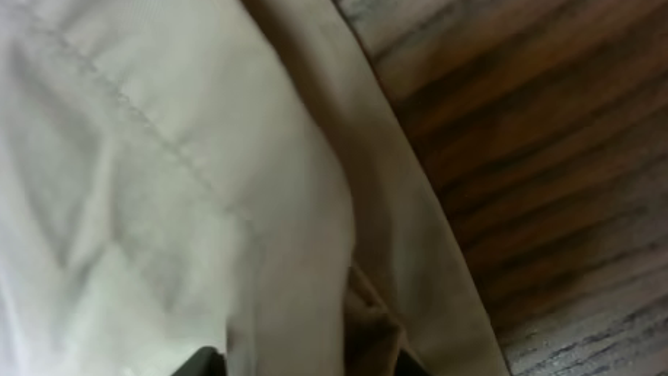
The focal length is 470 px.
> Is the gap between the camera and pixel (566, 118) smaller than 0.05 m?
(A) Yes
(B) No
(B) No
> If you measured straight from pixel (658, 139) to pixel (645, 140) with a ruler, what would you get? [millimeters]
2 mm
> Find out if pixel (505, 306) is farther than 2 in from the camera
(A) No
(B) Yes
(B) Yes
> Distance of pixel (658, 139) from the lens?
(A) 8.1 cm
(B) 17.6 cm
(A) 8.1 cm
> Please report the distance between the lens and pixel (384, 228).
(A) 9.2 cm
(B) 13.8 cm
(A) 9.2 cm
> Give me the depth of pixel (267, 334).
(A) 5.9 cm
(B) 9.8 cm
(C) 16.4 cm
(B) 9.8 cm
